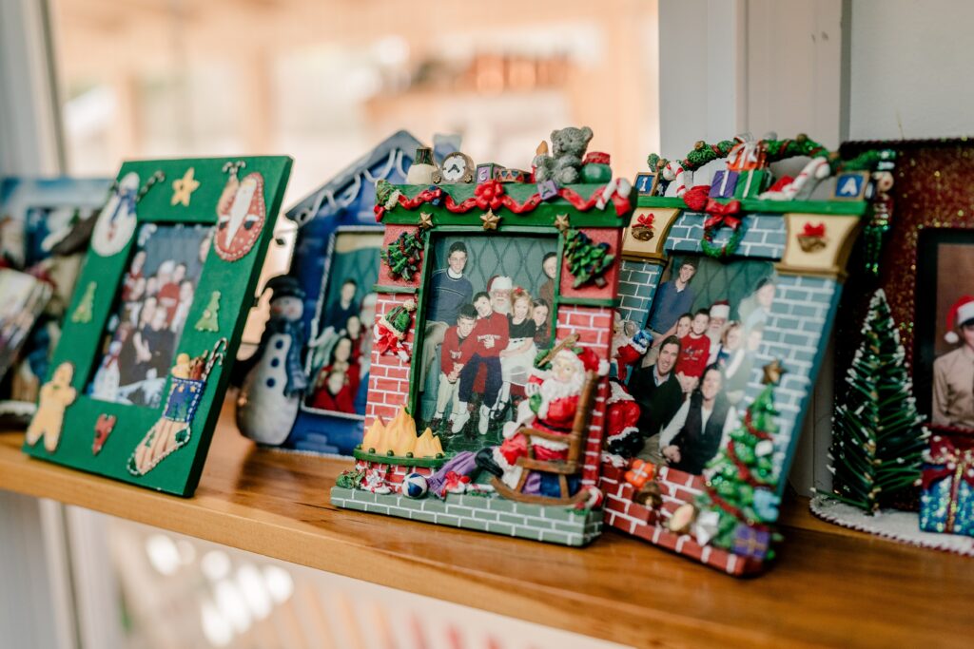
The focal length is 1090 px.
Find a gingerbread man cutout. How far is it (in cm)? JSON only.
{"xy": [52, 408], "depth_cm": 62.6}
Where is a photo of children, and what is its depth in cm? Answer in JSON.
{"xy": [700, 358], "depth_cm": 49.4}
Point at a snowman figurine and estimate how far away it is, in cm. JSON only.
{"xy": [276, 369], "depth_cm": 63.8}
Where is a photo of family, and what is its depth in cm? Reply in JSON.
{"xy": [483, 332], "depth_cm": 51.7}
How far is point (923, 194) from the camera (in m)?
0.49
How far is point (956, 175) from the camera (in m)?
0.48
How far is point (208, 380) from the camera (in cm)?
56.8
